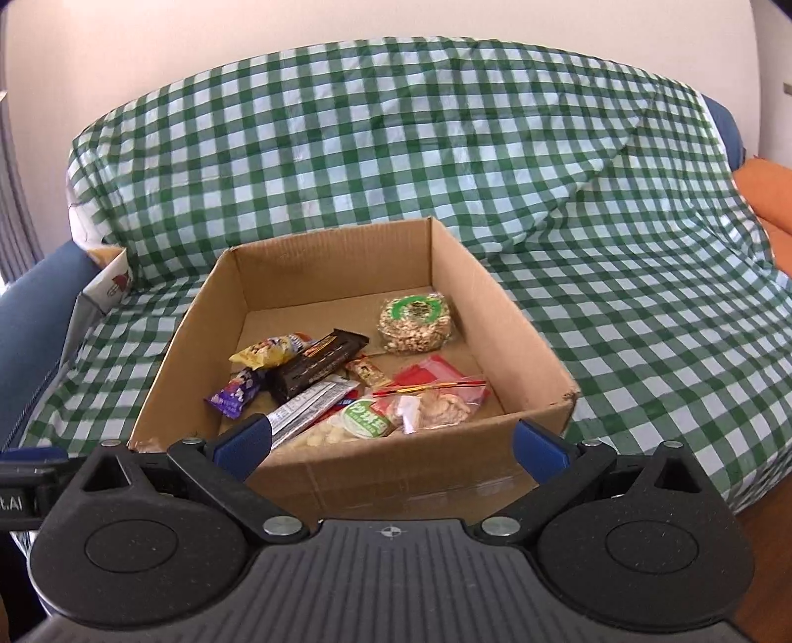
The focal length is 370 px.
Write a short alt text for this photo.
An open cardboard box of packaged snacks sits in front of a green-and-white checked cloth, seen from a robot gripper.
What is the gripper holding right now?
Nothing; its jaws are open.
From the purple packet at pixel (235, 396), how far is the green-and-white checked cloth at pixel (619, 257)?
Close to 701 millimetres.
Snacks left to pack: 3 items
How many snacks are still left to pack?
There are 3 items left to pack.
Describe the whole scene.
An open cardboard box with a mix of wrapped snacks inside sits on a seat draped in green-and-white checked cloth. A pale wall is behind it, and something orange shows at the right edge. The black jaws of a gripper with blue pads are in the foreground.
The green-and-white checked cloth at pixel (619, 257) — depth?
The green-and-white checked cloth at pixel (619, 257) sits about 625 millimetres away.
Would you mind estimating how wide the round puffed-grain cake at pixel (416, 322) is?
Somewhere near 82 millimetres.
